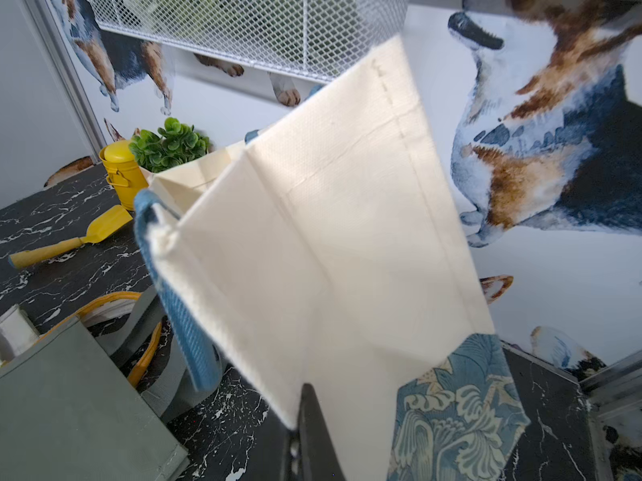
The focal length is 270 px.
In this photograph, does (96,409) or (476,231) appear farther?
(476,231)

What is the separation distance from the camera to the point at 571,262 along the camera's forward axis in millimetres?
380

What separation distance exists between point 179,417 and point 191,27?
1.421 feet

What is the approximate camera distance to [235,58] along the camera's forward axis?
286mm

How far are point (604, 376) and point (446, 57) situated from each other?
1.590 ft

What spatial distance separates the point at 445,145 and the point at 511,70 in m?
0.091

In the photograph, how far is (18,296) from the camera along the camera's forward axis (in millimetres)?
403

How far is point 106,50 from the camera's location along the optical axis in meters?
0.525

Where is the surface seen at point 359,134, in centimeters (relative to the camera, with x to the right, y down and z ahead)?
(1.5, -4.1, 11.3)

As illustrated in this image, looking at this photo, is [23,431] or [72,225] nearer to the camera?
[23,431]

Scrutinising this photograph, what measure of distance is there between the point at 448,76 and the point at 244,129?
0.329 metres

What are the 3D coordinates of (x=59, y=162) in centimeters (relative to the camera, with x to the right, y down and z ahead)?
(-69.6, -19.4, 65.6)

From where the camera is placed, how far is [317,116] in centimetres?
11.0

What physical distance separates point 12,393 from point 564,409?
71.7 cm

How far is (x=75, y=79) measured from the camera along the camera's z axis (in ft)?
1.999

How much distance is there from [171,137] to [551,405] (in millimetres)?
723

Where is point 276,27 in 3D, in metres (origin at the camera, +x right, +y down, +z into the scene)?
(-0.045, -0.194, 0.262)

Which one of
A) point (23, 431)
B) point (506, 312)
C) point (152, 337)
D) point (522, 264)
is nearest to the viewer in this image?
point (23, 431)

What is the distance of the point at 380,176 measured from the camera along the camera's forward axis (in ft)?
0.399

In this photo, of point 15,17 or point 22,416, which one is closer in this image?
point 22,416

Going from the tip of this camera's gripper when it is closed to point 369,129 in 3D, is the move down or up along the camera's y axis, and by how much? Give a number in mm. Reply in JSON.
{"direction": "up", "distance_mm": 94}

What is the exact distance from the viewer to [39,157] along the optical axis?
61.4cm

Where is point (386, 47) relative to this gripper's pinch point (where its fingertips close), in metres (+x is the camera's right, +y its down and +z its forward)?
(0.031, -0.117, 0.006)

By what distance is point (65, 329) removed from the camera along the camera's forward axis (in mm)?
337

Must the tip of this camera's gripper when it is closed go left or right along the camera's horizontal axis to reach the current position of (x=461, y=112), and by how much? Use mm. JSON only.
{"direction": "right", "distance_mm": 174}

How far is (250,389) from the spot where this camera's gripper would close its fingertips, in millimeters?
309

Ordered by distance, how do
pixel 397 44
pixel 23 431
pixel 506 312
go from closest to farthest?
pixel 397 44 → pixel 23 431 → pixel 506 312
